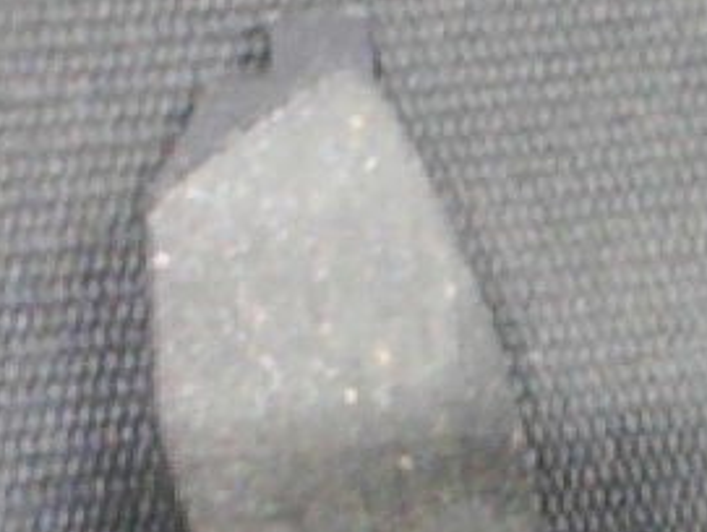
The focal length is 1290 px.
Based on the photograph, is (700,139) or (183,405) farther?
(700,139)

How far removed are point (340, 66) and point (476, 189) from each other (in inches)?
0.95

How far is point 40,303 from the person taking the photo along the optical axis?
134 mm

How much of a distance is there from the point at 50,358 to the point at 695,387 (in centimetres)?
6.9

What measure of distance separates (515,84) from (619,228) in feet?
0.063

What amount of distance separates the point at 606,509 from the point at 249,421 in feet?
0.150

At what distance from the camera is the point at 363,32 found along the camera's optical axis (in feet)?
0.415

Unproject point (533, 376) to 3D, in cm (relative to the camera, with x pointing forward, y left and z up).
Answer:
(13.9, -1.9, -1.2)

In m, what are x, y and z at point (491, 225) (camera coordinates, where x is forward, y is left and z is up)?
(0.138, -0.015, 0.004)

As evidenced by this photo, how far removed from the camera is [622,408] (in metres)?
0.140

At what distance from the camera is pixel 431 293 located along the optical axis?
0.118 meters

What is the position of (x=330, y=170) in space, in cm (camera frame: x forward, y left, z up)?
(11.8, 0.2, 0.9)

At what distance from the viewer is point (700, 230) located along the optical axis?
5.52 inches

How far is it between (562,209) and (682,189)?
0.044 feet

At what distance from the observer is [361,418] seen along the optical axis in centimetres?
11.6

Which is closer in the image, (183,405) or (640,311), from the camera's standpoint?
(183,405)

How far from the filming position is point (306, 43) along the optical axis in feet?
0.417

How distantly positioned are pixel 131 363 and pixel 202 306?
21mm

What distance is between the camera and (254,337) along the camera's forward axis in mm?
116

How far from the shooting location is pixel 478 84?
0.138m
